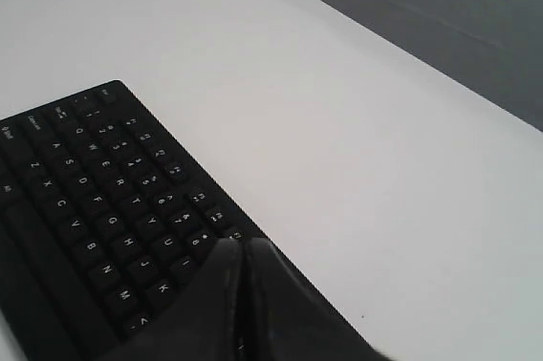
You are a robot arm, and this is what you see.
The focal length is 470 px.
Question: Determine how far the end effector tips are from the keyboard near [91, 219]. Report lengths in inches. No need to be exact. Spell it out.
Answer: eight inches

